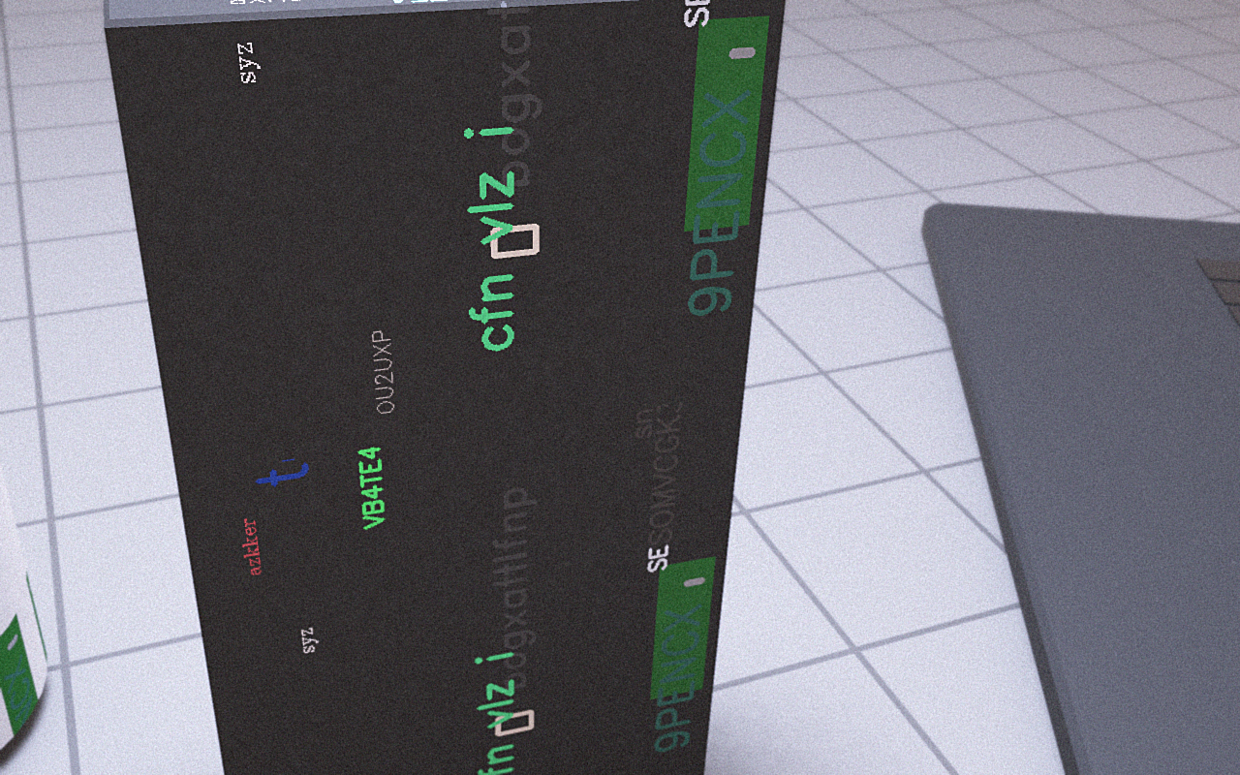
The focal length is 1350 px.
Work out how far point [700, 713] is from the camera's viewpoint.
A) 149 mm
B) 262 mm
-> B)
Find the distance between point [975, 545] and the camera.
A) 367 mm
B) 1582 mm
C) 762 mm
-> A)
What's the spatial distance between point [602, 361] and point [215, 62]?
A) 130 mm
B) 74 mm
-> B)
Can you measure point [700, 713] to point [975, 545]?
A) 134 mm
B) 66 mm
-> A)
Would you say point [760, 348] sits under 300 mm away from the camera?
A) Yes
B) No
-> B)
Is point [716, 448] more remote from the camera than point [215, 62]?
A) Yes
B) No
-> A)
